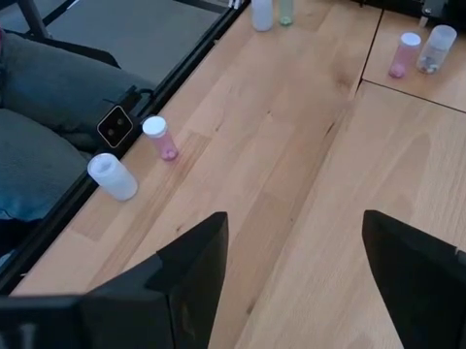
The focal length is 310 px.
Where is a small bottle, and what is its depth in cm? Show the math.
Location: (410, 43)
Endpoints: (398, 77), (413, 32)
Apparent size = √((413 − 398)² + (77 − 32)²) = 47 px
True size ≈ 6.6 cm
Depth = focal length × true size / apparent size = 310 × 6.6 / 47 = 43.5 cm
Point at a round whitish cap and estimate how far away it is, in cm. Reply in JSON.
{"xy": [154, 124], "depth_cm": 35.9}
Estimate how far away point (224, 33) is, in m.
0.533
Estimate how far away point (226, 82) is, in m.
0.475
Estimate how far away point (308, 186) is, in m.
0.383
